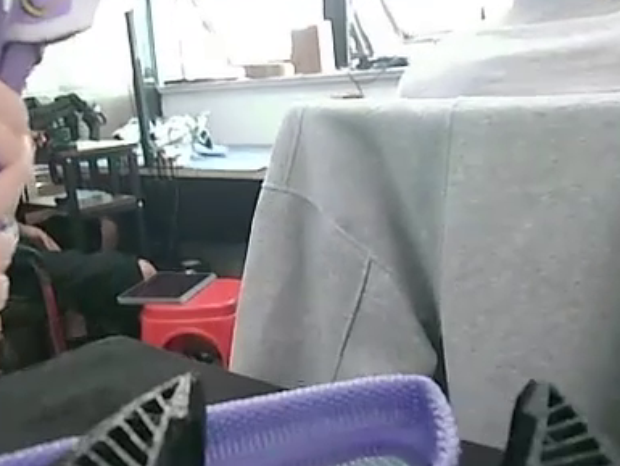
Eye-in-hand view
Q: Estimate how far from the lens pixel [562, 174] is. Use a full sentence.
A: The photo places pixel [562, 174] at a depth of 593 mm.
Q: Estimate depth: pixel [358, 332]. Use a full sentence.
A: Pixel [358, 332] lies at roughly 655 mm from the camera.
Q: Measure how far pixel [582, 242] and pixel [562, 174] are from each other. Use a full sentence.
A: The direct distance between pixel [582, 242] and pixel [562, 174] works out to 55 mm.
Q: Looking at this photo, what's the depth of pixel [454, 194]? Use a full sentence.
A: Measured from the camera, pixel [454, 194] is 638 mm away.
